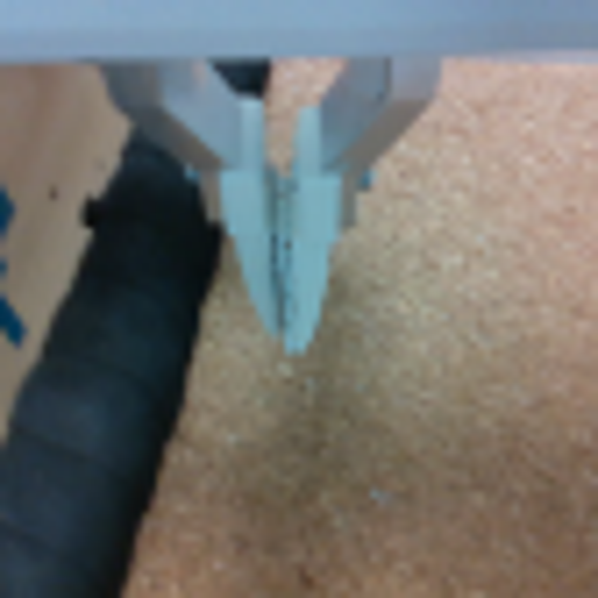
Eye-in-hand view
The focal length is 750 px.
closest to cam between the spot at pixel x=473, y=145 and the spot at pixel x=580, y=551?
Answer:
The spot at pixel x=580, y=551.
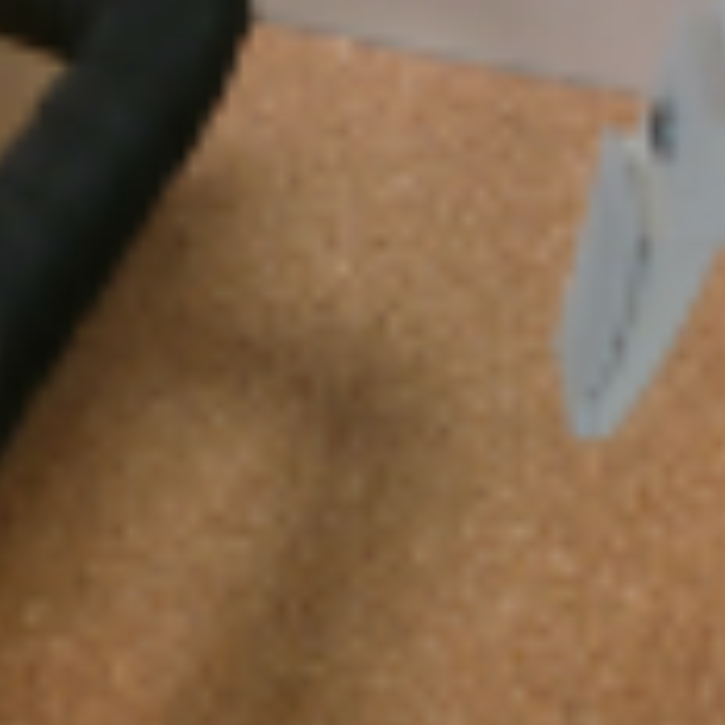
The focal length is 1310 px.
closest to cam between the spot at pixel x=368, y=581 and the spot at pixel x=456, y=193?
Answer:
The spot at pixel x=368, y=581.
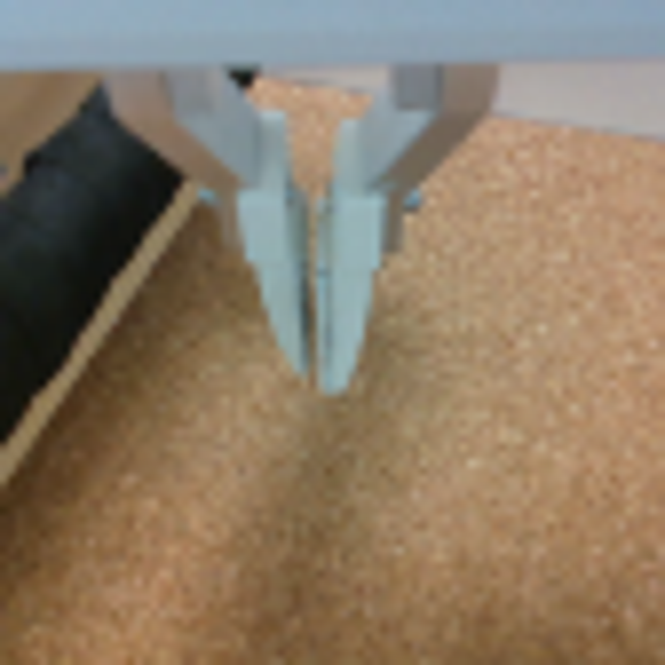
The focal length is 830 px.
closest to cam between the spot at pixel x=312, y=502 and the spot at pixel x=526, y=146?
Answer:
The spot at pixel x=312, y=502.
